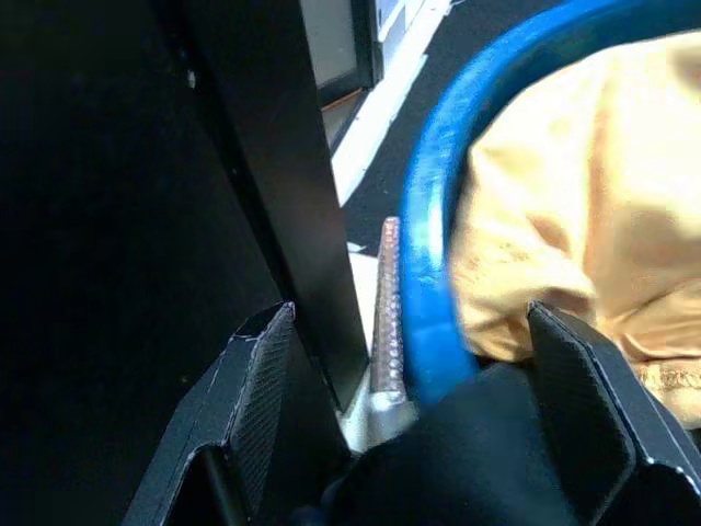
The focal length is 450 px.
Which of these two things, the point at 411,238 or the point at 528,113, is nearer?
the point at 411,238

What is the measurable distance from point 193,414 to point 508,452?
0.06 meters

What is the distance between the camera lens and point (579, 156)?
0.481 feet

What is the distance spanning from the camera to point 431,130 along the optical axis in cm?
15.8

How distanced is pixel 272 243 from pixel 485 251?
20.5cm

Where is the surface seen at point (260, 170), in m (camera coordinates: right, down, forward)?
(-0.057, -0.055, 0.266)

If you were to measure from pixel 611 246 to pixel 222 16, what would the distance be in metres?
0.19

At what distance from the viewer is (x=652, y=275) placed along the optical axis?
132 mm

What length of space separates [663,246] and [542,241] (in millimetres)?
35

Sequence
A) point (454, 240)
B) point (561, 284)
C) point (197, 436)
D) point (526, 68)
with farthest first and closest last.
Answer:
point (526, 68), point (454, 240), point (561, 284), point (197, 436)

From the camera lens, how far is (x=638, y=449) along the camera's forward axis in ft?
0.23

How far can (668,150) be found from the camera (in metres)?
0.14

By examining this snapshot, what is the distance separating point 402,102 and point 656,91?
36.22 inches

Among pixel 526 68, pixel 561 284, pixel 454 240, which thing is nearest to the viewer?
pixel 561 284

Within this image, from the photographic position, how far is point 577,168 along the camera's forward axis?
0.473ft

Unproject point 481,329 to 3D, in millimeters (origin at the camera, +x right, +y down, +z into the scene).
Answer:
(36, 19, 128)

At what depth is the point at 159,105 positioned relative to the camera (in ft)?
0.60

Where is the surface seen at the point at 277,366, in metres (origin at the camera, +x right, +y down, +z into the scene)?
(-0.018, 0.024, 0.102)

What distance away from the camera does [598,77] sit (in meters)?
0.16

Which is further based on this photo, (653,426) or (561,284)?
(561,284)

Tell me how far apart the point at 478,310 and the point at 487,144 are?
0.07 meters

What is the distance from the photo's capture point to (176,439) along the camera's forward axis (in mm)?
71

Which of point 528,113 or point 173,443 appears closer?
point 173,443
